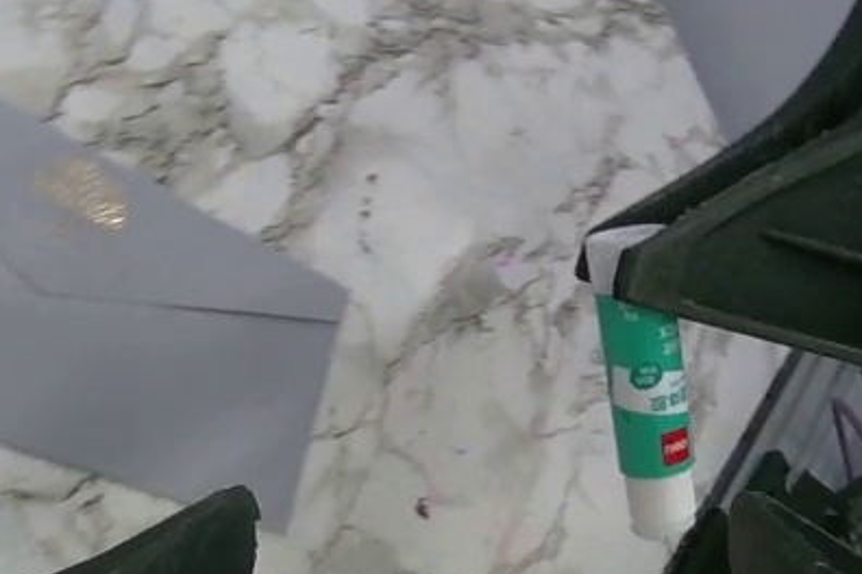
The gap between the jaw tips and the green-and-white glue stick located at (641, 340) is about 7.1 centimetres.
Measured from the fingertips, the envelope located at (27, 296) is 21.3 centimetres away.
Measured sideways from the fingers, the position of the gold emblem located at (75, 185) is 15.3 centimetres to the left.
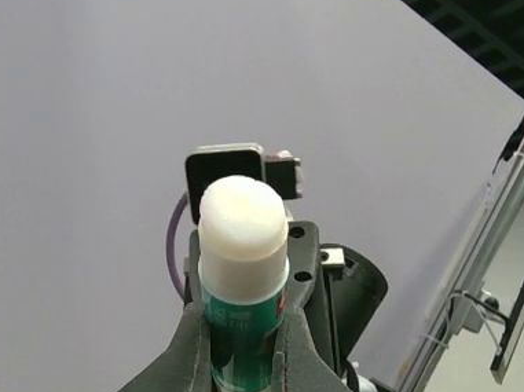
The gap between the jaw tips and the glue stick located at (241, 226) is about 5.1 centimetres.
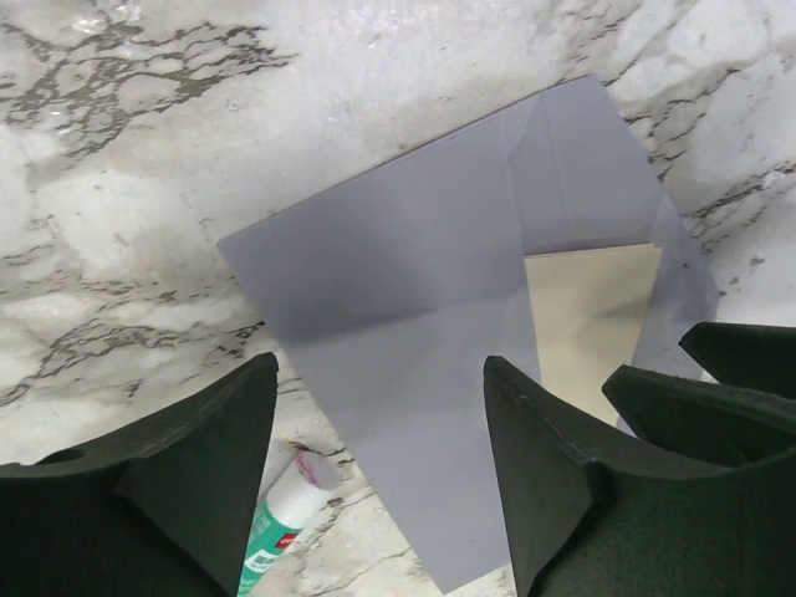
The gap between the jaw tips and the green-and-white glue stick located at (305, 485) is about 6.3 centimetres.
